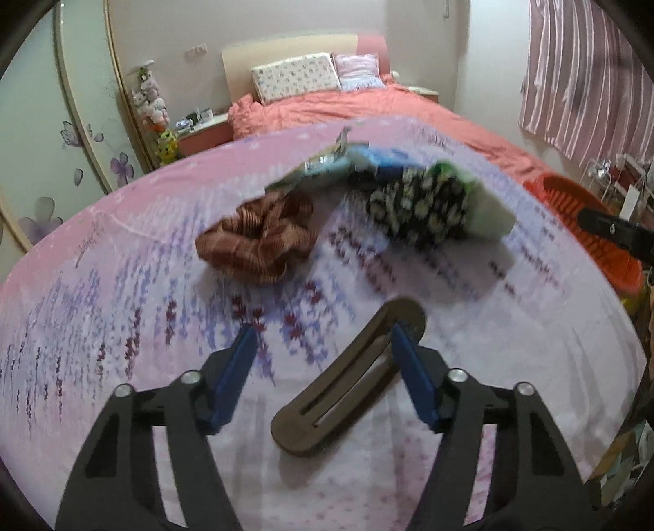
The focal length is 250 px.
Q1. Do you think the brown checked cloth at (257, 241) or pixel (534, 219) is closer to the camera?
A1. The brown checked cloth at (257, 241)

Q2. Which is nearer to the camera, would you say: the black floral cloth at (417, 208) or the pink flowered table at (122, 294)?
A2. The black floral cloth

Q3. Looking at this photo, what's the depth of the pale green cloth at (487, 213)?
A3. 15.8 centimeters

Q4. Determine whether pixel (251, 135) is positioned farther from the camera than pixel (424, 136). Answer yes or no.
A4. Yes

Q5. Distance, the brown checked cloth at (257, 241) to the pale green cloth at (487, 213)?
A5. 16.7 centimeters

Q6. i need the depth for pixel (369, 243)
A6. 19.4 centimeters

